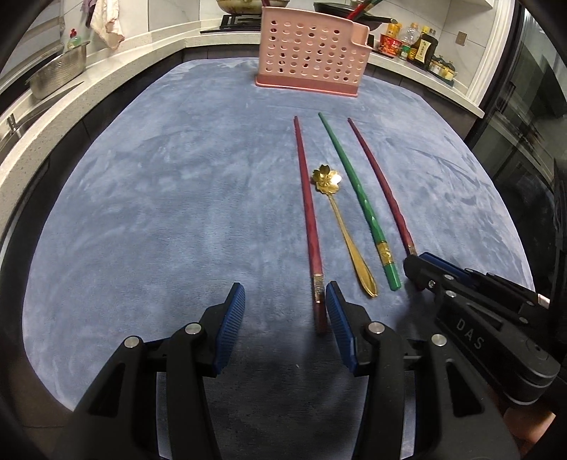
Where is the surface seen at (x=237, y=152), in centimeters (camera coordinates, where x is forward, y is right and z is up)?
(20.2, -4.5, 7.6)

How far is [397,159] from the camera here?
0.771 feet

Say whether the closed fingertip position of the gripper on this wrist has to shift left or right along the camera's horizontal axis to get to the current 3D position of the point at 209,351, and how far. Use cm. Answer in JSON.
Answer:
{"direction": "left", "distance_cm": 2.7}

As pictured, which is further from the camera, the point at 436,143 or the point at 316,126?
the point at 436,143

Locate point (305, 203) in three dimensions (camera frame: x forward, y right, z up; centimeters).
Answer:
(17.6, 1.7, 2.1)

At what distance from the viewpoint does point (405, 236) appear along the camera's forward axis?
0.556 feet

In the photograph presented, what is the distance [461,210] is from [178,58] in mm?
829

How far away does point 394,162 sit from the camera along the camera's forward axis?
0.230 m

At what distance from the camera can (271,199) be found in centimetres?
17.5

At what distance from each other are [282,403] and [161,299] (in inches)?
3.95

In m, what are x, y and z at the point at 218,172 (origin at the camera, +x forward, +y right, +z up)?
(0.185, -0.059, 0.051)

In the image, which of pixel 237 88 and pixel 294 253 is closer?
pixel 294 253

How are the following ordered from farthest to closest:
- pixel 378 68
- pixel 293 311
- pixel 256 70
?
pixel 378 68 → pixel 256 70 → pixel 293 311

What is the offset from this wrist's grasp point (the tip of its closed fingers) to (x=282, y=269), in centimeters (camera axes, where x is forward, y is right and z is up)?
(1.4, -0.1, 0.8)

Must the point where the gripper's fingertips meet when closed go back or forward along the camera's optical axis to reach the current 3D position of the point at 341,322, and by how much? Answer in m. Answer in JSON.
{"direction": "back", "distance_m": 0.044}

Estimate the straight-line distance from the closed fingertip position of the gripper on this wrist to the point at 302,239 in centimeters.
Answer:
4.2

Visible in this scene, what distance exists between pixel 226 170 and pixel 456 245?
0.796 feet

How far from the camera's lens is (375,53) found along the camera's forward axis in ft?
1.861

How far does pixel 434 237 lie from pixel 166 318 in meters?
0.237

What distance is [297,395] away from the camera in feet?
0.335

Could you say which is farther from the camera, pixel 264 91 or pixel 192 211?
pixel 264 91

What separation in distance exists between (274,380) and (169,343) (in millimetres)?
72

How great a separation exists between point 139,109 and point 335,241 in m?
0.343

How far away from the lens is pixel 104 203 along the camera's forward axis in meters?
0.154

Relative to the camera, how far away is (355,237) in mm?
165

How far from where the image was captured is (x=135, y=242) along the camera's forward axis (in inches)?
5.51

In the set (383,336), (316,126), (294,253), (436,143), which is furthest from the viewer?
(436,143)
